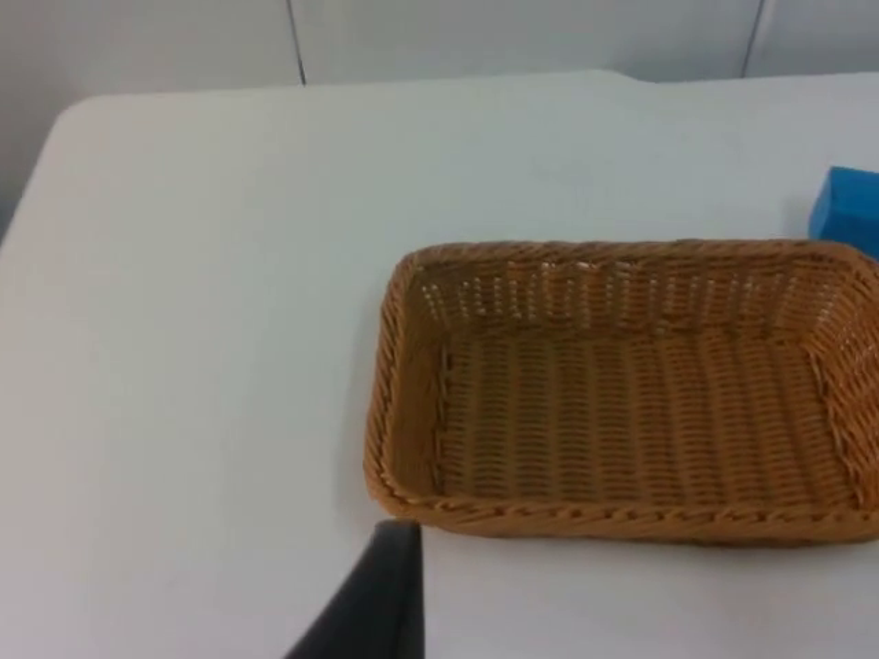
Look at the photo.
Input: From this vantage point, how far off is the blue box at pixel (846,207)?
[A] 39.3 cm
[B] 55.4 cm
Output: [B]
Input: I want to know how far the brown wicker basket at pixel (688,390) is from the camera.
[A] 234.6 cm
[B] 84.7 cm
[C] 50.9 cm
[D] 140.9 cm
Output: [C]
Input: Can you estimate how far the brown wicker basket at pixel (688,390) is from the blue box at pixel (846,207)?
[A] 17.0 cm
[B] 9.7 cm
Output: [A]
